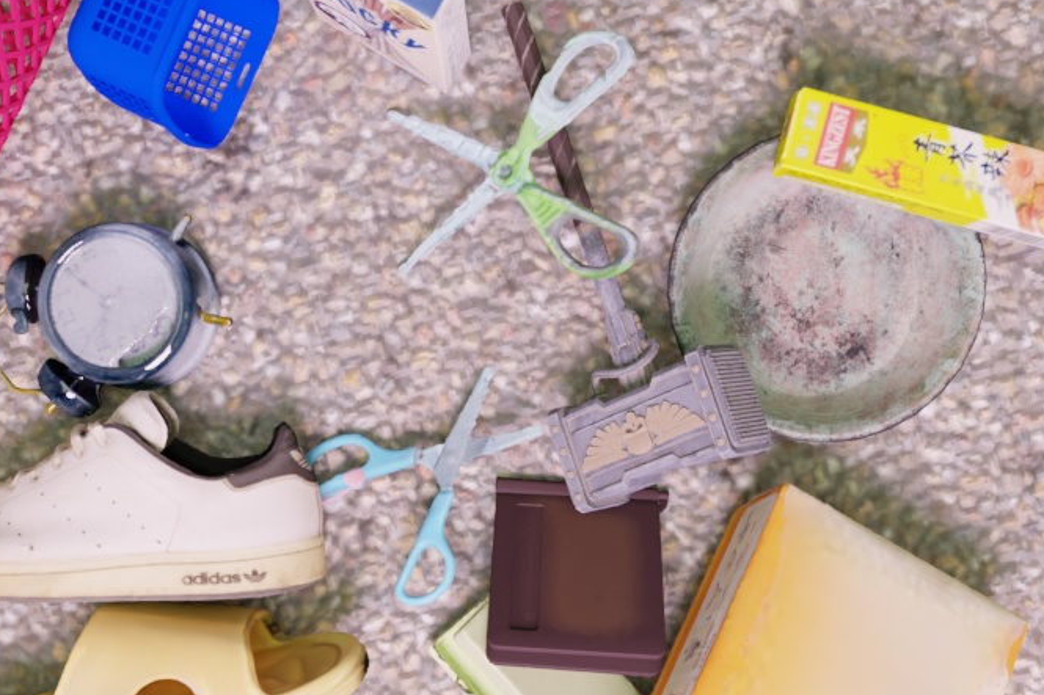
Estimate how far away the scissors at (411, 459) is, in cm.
75.1
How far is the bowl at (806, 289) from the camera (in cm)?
73.7
